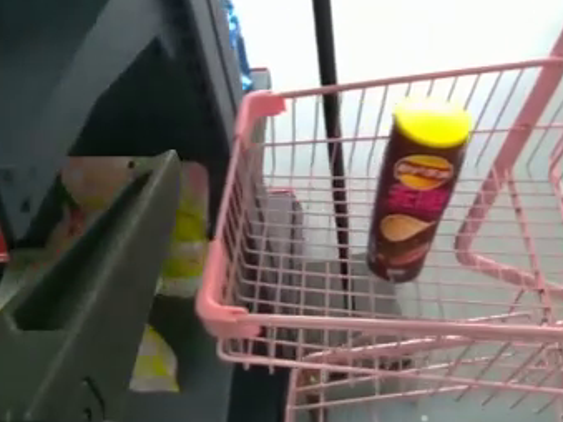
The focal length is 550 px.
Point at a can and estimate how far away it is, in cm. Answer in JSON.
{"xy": [432, 123], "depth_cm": 42.9}
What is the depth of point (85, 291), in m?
0.082
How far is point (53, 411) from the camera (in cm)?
6.7
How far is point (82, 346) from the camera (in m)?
0.075
